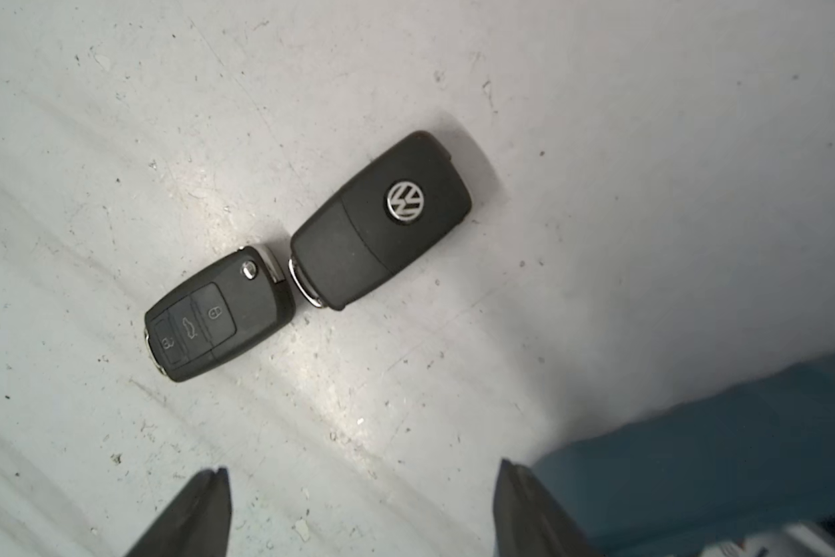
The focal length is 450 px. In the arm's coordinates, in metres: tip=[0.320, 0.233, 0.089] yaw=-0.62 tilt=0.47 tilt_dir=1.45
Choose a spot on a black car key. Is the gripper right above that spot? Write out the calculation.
Black car key: at (398, 207)
Going straight down, the gripper lands at: (406, 371)
Error right in the picture ≈ 0.000 m
Error up in the picture ≈ 0.057 m
Picture right, in the arm's axes = (cos(yaw), sin(yaw)) = (cos(-0.62), sin(-0.62)) = (0.814, -0.581)
Picture up, in the arm's axes = (-sin(yaw), cos(yaw)) = (0.581, 0.814)
Move = error right * picture right + error up * picture up = 0.000 * (0.814, -0.581) + 0.057 * (0.581, 0.814) = (0.033, 0.046) m
Target = tip + move = (0.320, 0.233) + (0.033, 0.046) = (0.353, 0.279) m
Length of the move = sqrt(0.033^2 + 0.046^2) = 0.057 m
Lined up (within 0.02 m)? 0.057 >= 0.02, so no
